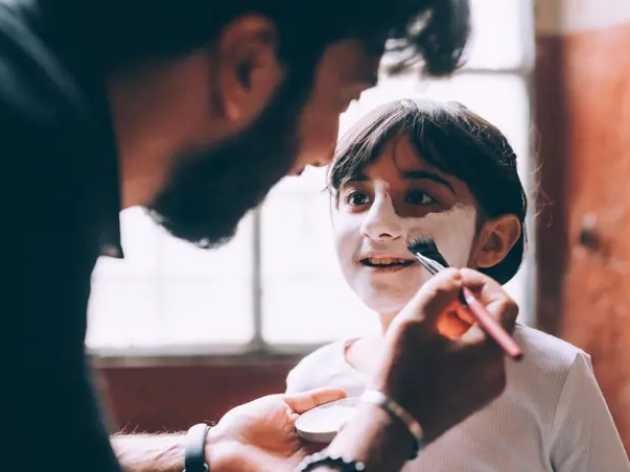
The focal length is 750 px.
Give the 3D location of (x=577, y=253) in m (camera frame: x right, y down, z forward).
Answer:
(0.53, 0.03, 1.54)

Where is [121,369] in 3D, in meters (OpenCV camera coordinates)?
(-0.40, 0.27, 1.54)

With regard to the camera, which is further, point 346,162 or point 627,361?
point 627,361

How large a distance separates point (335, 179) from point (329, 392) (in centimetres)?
24

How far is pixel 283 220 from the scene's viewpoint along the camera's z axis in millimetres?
1595

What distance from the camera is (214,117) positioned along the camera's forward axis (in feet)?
1.74

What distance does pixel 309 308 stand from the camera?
1.66m

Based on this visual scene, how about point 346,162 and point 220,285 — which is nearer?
point 346,162

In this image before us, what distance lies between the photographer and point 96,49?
0.48m

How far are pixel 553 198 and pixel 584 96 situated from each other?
22 cm

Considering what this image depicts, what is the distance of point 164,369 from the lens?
1.54 metres

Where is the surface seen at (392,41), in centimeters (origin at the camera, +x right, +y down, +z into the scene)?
(6, -15, 57)

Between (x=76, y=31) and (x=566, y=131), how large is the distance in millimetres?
1282

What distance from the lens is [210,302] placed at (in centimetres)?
164

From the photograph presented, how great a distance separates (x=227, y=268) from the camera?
1.62 meters

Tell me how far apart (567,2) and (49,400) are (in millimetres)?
1437

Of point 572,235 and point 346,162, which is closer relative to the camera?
point 346,162

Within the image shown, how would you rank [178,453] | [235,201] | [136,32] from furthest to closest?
1. [178,453]
2. [235,201]
3. [136,32]

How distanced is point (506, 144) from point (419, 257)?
0.67ft

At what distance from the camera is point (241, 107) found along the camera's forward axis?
0.53 meters

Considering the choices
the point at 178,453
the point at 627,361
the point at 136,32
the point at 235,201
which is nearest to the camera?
the point at 136,32

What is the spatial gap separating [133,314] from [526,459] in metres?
1.09

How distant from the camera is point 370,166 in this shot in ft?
2.64
